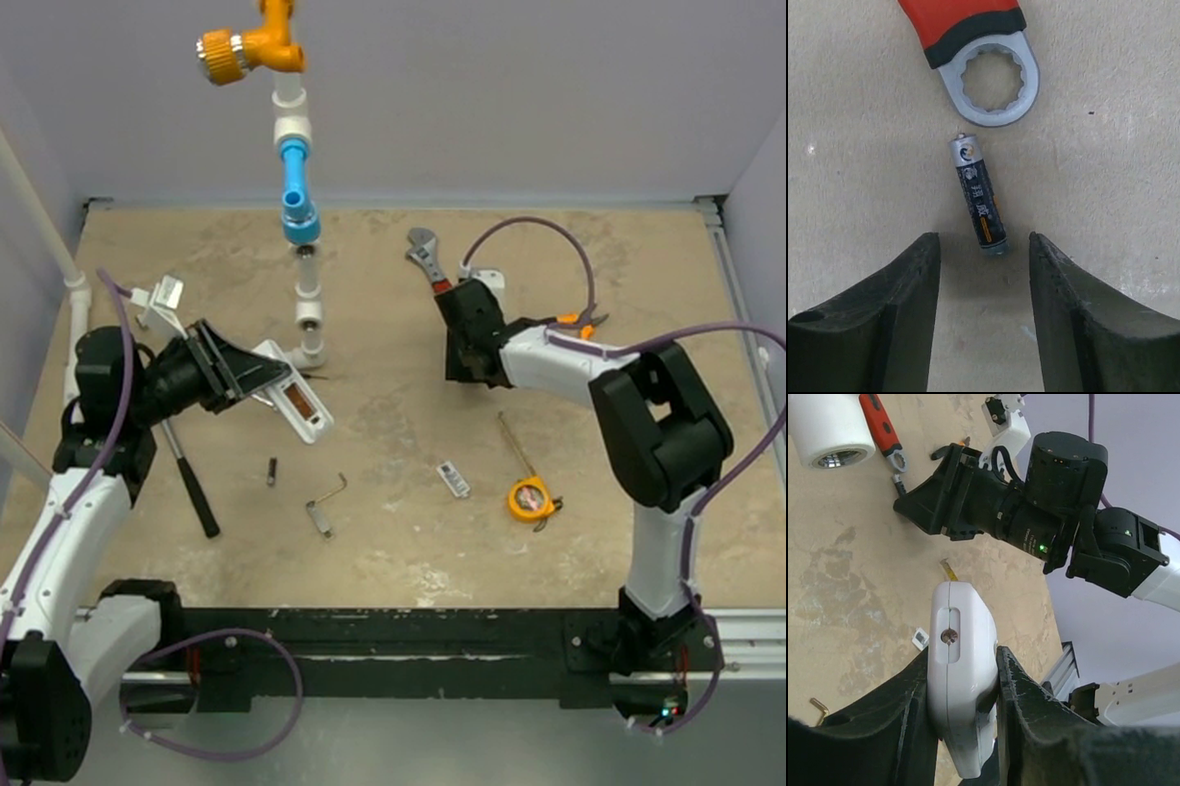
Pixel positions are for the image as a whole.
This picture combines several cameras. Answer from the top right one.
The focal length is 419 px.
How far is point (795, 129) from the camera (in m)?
0.15
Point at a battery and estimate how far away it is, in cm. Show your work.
Position in the image: (979, 192)
Edges: (960, 133), (997, 252)
Size in pixels = √((997 - 960)² + (252 - 133)²) = 125 px
Real size ≈ 4.3 cm
Distance from the camera = focal length × real size / size in pixels = 419 × 4.3 / 125 = 14.4 cm
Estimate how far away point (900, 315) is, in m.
0.08
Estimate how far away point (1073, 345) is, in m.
0.07
